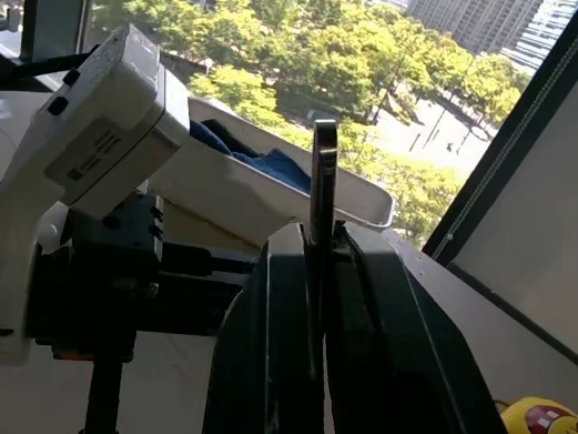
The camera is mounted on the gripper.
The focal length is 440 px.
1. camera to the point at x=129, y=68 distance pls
Roughly 11.6 centimetres.
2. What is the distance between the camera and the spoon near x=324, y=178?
Roughly 7.3 centimetres.
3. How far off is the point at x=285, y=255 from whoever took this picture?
Roughly 7.8 centimetres.
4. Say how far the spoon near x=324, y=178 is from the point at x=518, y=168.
Roughly 71.3 centimetres.
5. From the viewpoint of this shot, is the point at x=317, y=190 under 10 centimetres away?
Yes.
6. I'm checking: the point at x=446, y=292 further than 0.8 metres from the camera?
No.
